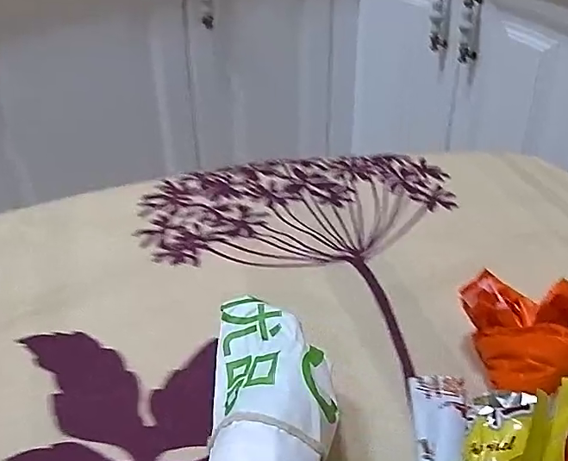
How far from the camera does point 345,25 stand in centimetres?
104.2

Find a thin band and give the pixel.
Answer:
(278, 424)

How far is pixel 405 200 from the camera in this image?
0.888 feet

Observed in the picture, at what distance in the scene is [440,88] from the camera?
86.3 cm

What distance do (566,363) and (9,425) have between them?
0.18 meters

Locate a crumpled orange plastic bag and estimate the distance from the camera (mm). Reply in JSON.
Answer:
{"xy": [541, 341], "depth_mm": 143}

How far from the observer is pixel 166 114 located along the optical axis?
1005 mm

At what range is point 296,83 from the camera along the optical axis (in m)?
1.08

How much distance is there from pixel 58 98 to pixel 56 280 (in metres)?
0.79

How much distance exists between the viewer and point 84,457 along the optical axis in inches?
5.65

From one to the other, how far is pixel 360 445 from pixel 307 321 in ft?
0.19

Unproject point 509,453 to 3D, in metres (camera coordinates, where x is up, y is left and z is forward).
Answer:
(-0.055, -0.060, 0.120)

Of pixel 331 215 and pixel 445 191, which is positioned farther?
pixel 445 191

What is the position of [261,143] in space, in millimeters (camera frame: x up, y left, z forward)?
(189, 46, 1130)

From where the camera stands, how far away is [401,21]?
910mm

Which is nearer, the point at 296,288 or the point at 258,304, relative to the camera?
the point at 258,304

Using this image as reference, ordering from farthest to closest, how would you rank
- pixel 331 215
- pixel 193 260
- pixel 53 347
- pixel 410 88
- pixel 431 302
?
pixel 410 88
pixel 331 215
pixel 193 260
pixel 431 302
pixel 53 347

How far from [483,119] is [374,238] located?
0.64m

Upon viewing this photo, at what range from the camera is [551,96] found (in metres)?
0.64
